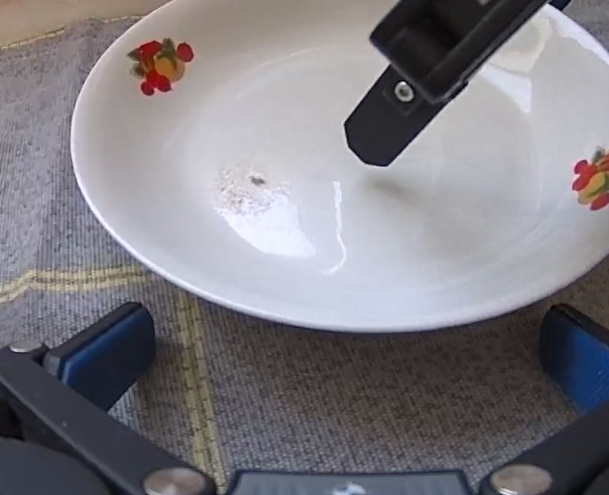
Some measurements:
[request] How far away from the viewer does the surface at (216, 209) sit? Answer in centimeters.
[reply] ~18.1 cm
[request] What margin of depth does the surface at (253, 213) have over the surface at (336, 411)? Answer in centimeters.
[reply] ~3.7 cm
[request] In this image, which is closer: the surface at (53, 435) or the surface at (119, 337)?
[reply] the surface at (53, 435)
